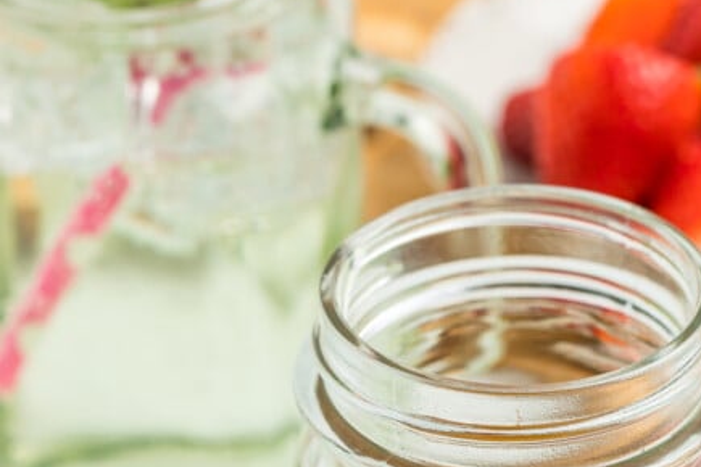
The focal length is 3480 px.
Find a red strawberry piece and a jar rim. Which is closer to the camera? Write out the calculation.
Red strawberry piece: at (614, 118), depth ≈ 80.2 cm
Jar rim: at (527, 411), depth ≈ 55.0 cm
Comparison: 55.0 < 80.2
Closer to the camera: jar rim
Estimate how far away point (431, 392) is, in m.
0.553
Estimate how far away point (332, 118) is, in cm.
69.7
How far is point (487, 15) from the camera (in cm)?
87.4
